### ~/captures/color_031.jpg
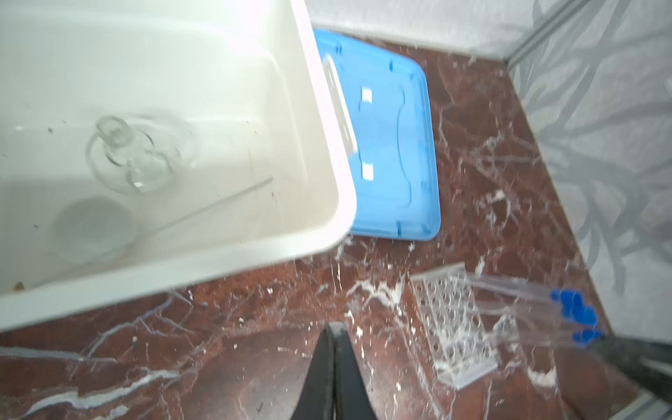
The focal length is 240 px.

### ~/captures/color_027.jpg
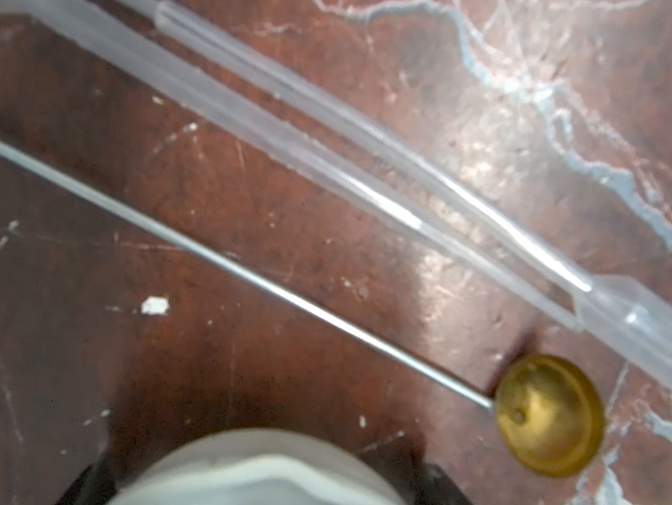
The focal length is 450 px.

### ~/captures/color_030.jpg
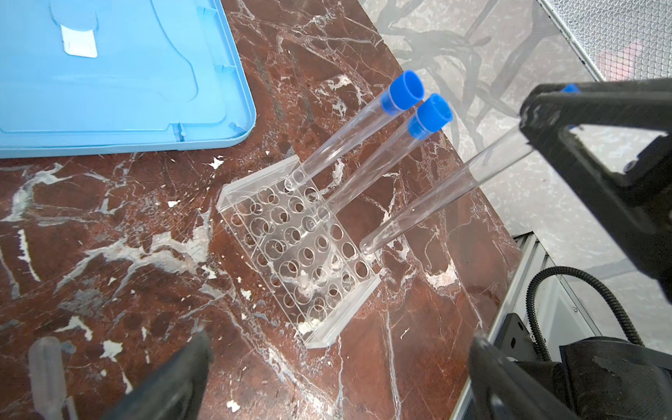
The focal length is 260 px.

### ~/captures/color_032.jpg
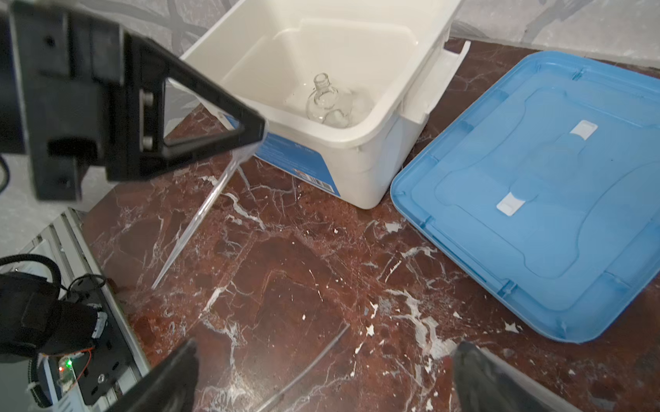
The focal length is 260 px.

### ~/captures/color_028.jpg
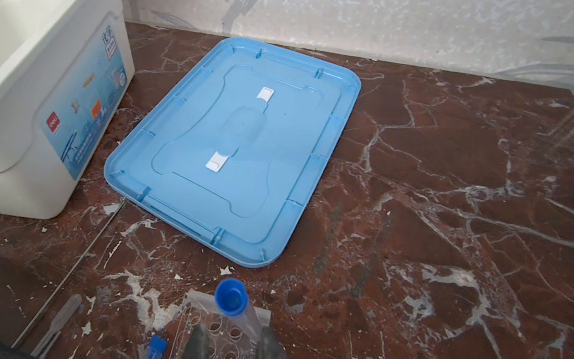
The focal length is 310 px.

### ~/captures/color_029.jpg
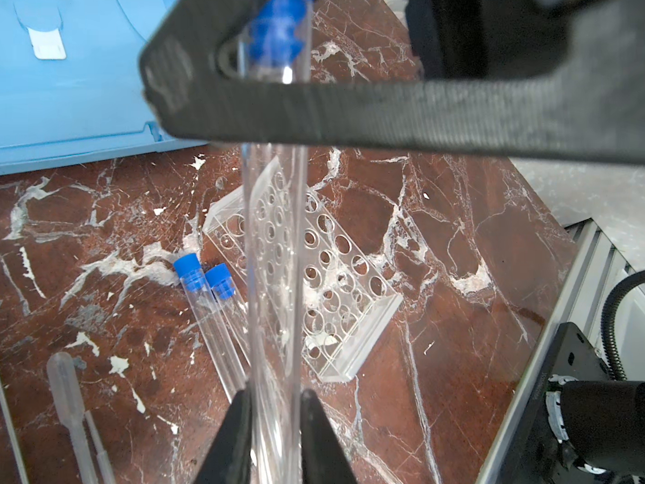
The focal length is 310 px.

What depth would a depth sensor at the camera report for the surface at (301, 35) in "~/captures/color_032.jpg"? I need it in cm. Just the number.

45.4

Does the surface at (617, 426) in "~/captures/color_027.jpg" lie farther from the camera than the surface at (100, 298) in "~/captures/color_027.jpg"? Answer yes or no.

Yes

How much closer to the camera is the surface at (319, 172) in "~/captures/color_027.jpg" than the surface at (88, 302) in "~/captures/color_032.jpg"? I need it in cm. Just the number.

33.6

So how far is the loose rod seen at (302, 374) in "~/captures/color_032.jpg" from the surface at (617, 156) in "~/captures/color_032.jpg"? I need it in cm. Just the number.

44.0

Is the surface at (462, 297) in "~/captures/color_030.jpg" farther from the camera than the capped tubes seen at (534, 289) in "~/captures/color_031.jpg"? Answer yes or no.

No

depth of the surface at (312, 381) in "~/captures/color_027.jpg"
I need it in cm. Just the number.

9.3

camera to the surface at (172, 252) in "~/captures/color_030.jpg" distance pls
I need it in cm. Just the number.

19.5

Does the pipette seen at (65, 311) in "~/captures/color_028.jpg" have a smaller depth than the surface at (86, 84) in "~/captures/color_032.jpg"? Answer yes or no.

No

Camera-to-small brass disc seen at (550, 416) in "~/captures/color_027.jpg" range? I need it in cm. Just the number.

9.0

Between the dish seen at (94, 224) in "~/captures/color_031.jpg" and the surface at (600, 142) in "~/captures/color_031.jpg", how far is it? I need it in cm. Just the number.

86.6

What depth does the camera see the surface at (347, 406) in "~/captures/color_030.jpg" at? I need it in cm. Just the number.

22.0

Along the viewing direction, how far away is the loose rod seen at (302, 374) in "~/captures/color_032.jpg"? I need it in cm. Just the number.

30.2

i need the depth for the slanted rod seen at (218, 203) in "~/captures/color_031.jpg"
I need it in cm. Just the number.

29.8

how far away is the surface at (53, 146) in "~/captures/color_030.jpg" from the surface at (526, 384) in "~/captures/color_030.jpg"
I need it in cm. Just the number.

27.3

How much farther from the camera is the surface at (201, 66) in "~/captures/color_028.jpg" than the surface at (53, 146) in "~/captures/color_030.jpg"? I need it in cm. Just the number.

30.3

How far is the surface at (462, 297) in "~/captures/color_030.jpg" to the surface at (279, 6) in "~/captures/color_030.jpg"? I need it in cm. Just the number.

45.2

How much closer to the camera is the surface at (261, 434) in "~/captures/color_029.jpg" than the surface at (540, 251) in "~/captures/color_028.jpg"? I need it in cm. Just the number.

29.5

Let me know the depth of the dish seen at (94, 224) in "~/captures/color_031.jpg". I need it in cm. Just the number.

23.7

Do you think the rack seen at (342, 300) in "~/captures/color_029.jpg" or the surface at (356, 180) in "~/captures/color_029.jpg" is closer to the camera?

rack seen at (342, 300) in "~/captures/color_029.jpg"

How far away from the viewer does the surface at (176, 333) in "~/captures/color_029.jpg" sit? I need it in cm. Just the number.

18.4

